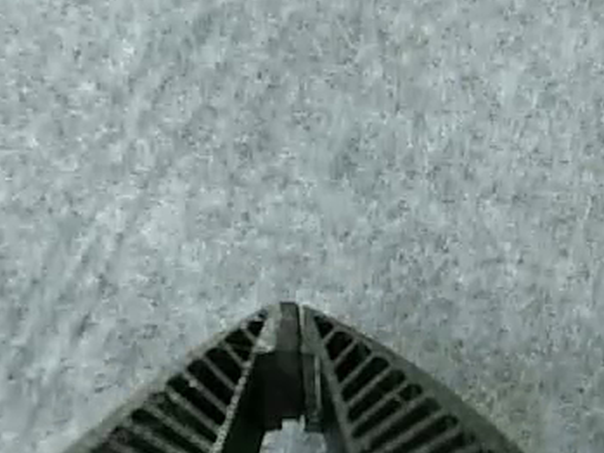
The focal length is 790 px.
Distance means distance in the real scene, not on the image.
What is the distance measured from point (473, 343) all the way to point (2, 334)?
87mm

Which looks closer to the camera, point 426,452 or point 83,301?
point 426,452

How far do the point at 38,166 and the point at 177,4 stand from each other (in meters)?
0.043

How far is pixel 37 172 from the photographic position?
0.505 feet

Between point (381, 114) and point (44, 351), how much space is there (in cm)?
7.8

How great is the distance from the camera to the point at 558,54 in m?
0.157

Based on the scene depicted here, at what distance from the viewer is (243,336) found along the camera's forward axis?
0.121m

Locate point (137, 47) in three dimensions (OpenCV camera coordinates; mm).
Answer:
(-33, -36, 159)

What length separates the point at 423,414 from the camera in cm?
10.1

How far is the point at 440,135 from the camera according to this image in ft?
0.505

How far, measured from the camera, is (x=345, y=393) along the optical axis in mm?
109

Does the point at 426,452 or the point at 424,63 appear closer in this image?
the point at 426,452

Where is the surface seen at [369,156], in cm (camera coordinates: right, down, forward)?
(1.3, -1.4, 15.3)

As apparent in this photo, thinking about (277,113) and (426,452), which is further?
(277,113)

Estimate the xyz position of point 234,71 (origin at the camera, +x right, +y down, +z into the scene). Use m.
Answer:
(-0.014, -0.031, 0.157)

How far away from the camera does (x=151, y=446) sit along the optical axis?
9.9 centimetres

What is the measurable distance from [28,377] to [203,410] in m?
0.053

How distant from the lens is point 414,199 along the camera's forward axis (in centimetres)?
15.1

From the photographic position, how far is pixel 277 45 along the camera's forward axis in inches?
6.21

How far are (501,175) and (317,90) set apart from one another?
0.131 ft

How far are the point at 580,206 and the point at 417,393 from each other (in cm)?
6.5
